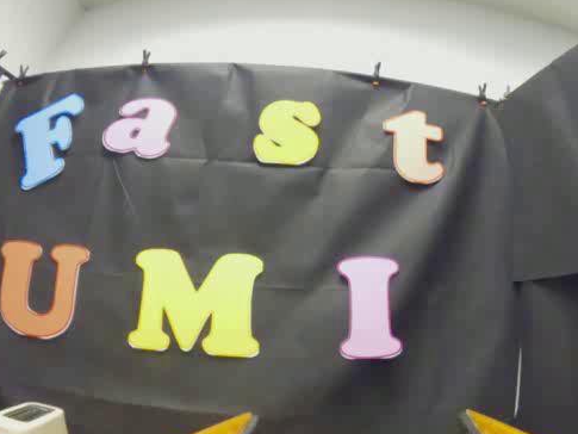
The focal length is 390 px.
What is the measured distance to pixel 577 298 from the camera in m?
0.701

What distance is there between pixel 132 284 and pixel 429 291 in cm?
84.1

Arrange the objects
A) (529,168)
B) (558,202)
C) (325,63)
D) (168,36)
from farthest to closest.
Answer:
(168,36)
(325,63)
(529,168)
(558,202)

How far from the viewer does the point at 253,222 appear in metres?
1.114

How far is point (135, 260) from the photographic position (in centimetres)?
105.2

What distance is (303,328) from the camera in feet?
3.226

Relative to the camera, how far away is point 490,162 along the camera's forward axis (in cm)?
114.5

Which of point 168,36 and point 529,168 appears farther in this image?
point 168,36

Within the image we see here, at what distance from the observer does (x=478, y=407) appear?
0.839m

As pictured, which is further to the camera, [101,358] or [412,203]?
[412,203]

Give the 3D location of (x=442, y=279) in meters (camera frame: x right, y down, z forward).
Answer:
(0.431, 0.195, 1.016)

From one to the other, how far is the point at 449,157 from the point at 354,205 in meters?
0.386

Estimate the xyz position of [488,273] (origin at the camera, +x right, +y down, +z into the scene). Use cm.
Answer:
(56.2, 17.2, 98.5)

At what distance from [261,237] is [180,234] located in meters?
0.237

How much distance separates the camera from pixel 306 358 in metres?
0.950

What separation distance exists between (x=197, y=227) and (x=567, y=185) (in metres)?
1.025

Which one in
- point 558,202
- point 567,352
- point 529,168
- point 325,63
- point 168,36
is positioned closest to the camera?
point 567,352

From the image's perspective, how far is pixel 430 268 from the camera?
1.025 meters

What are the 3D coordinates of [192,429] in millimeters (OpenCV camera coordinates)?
(-289, 628, 875)

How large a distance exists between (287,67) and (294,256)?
81.5 cm

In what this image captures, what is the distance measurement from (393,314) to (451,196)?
1.450ft

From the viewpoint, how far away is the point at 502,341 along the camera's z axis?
0.897 metres

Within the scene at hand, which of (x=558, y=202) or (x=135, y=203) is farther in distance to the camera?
(x=135, y=203)
